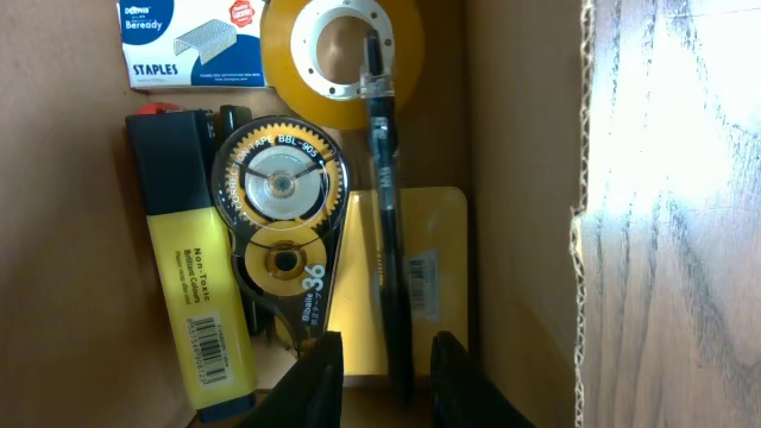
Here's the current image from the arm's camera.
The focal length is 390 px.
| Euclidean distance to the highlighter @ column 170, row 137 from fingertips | 4 in |
